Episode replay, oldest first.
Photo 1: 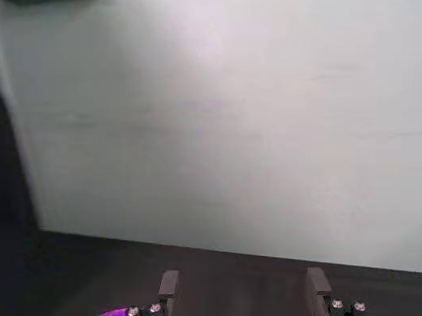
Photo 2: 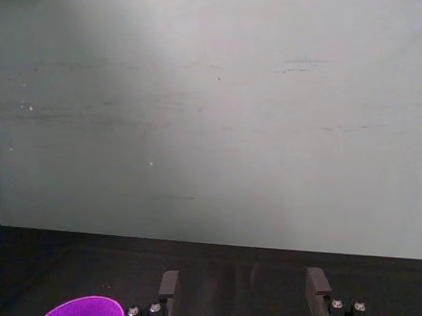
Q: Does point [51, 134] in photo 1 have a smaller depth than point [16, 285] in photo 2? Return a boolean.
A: false
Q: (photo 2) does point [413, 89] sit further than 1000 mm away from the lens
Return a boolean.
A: false
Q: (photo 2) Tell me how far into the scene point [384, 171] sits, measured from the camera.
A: approx. 696 mm
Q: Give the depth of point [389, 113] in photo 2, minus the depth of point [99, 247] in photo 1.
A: 145 mm
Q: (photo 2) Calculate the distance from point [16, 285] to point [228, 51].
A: approx. 572 mm
